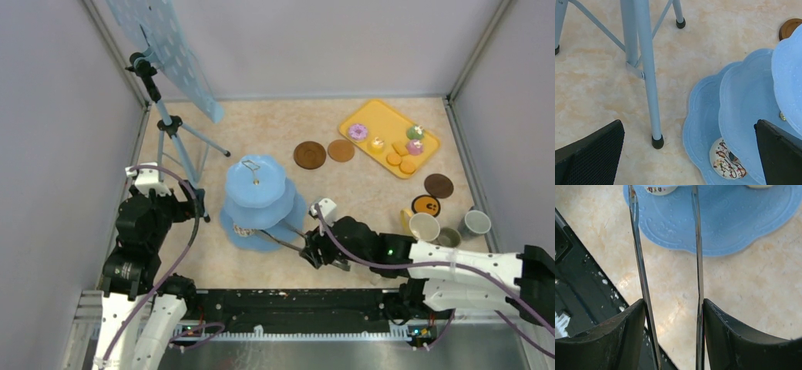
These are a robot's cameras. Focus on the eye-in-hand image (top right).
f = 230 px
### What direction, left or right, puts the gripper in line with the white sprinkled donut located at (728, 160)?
right

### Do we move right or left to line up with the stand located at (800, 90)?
right

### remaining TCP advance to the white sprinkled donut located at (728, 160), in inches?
about 2.8 inches

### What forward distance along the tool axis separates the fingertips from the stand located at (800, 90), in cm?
about 6.5 centimeters

